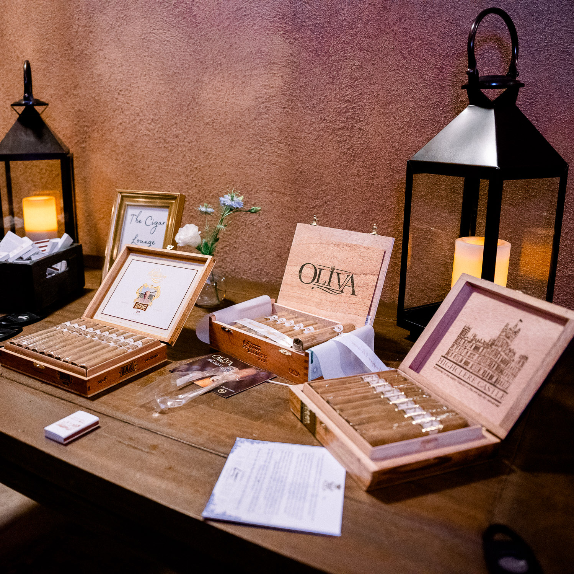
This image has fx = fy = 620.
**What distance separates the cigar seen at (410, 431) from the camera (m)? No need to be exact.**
0.67 m

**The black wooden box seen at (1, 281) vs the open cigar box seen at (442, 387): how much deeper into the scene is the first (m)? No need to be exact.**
0.36 m

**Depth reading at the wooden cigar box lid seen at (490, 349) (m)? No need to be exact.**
0.76 m

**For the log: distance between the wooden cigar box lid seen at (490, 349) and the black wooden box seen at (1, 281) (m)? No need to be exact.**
0.85 m

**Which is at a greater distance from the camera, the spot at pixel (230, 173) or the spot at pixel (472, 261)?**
The spot at pixel (230, 173)

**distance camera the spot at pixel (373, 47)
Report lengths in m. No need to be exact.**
1.09 m

